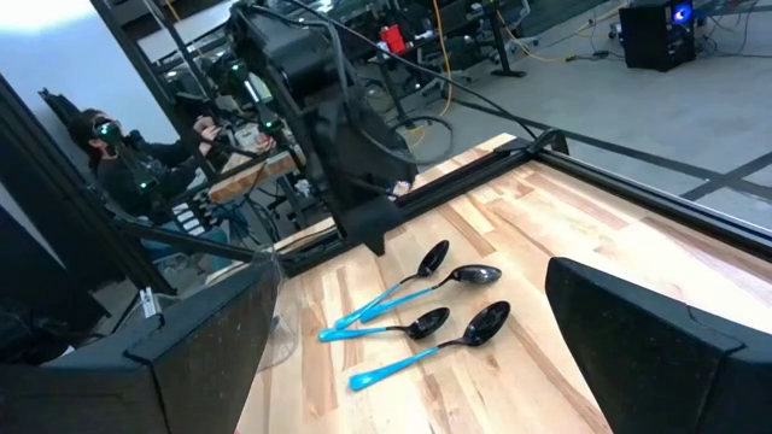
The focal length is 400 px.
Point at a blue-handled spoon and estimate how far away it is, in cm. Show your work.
Location: (489, 320)
Edges: (358, 390), (508, 313)
Apparent span = √((508 - 358)² + (390 - 313)²) = 169 px
Real span ≈ 19.2 cm
Distance = focal length × real span / apparent span = 400 × 19.2 / 169 = 45.4 cm
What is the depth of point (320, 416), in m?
0.441
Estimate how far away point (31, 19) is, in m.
2.286
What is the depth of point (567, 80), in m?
3.938
